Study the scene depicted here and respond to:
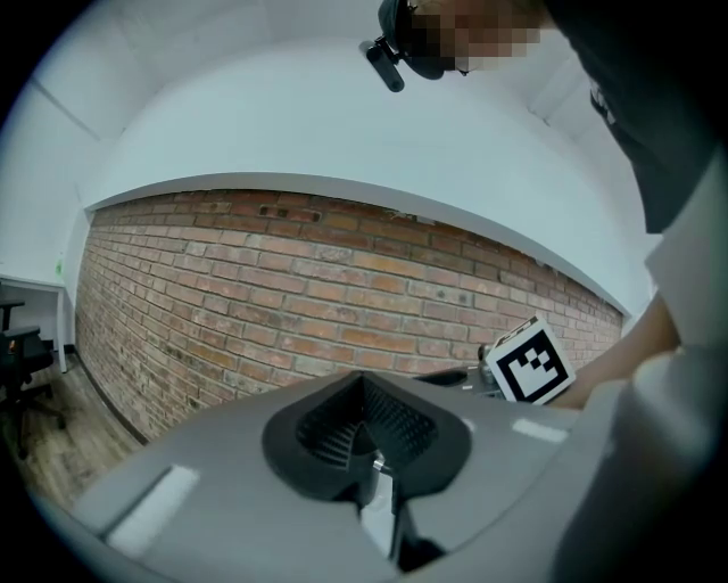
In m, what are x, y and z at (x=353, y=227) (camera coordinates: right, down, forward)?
(-0.028, -0.202, 0.530)

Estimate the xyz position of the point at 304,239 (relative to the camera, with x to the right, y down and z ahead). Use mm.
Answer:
(-181, -160, 516)

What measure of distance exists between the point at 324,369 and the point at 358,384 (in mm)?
431

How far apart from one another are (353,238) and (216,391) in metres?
0.704

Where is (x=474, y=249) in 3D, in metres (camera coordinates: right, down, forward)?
(0.410, -0.146, 0.550)

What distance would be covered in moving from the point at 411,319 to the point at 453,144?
2.018 feet

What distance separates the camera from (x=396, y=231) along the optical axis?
538 millimetres

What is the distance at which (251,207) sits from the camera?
516mm

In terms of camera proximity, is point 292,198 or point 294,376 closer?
point 294,376

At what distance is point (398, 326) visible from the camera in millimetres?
505

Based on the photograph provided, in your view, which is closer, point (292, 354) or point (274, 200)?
point (292, 354)

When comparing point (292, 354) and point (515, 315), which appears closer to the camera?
point (292, 354)

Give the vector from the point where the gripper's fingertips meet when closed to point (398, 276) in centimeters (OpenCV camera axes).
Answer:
(10.6, -9.7, 41.3)

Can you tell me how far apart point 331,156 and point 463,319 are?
64.1 centimetres

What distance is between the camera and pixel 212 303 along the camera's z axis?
18.58 inches

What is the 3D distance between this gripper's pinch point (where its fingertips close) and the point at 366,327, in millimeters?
393

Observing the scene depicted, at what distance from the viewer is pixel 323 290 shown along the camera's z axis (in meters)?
0.503

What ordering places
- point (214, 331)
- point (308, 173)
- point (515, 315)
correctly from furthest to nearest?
point (515, 315)
point (214, 331)
point (308, 173)

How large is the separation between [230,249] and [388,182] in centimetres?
54.5

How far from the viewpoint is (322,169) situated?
15.59 inches

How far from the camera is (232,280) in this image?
1.596 ft

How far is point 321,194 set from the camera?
1.578 feet

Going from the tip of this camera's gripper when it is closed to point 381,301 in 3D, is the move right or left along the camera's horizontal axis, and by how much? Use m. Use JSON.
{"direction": "right", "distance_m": 0.051}

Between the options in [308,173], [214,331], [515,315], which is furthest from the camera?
[515,315]

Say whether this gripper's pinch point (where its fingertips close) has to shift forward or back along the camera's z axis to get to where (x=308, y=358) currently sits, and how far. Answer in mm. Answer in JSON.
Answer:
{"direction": "forward", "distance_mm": 367}

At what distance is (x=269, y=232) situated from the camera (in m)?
0.511

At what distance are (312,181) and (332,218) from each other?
0.441 feet
